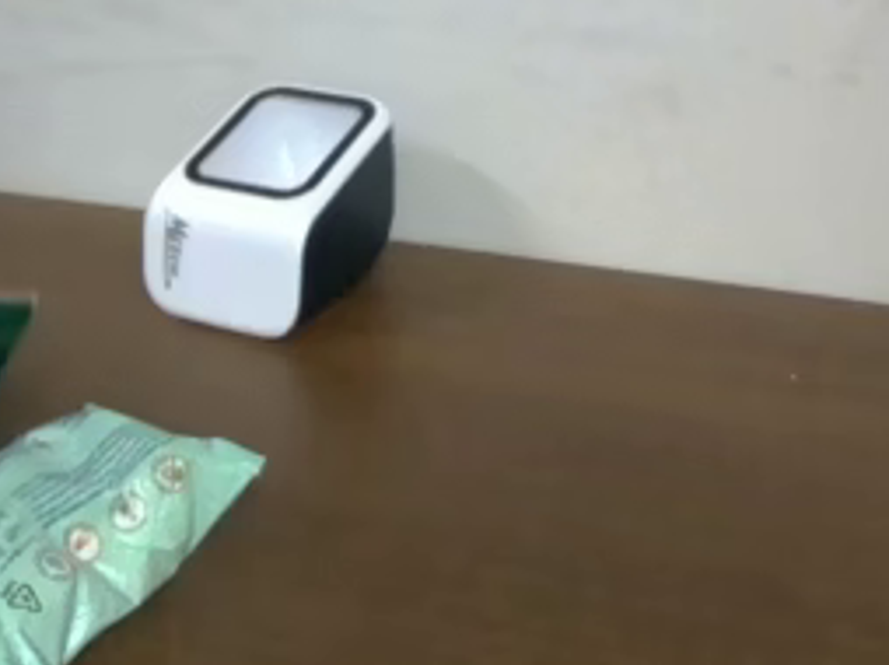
Prompt: If you stood beside the camera facing the same way as the lens, which side is the white barcode scanner on, right or left?
Response: left

Prompt: If the white barcode scanner were pushed toward the right edge of the photo, would it get horizontally farther from the packet @ (64,530)?
Response: yes

Prompt: Sorting objects by depth in ascending order, with depth measured from the camera, which comes first, the packet @ (64,530) or the white barcode scanner?
Response: the packet

Prompt: If the packet @ (64,530) were shoved to the left across the picture, would it head toward the middle or the edge?
Response: the edge

Prompt: If you moved straight from the lens to each object at the same pace, which trip, to the white barcode scanner or the packet @ (64,530), would be slower?
Response: the white barcode scanner

